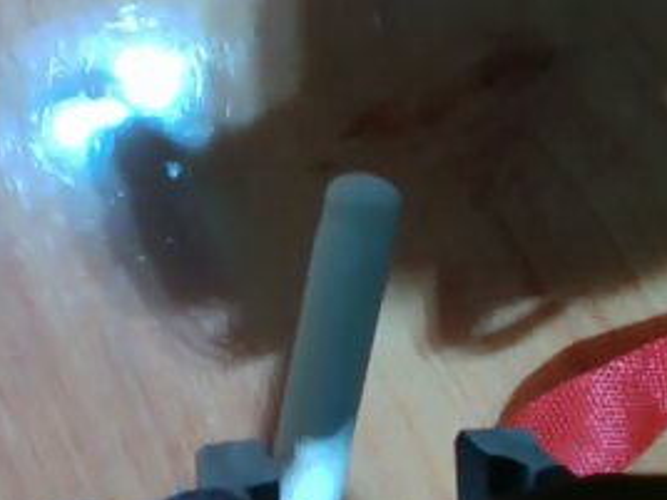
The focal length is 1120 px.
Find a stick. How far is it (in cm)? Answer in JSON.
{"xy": [334, 337], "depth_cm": 21.3}
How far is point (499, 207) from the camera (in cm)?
27.5
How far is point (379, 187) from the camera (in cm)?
21.0
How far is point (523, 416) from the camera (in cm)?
27.6
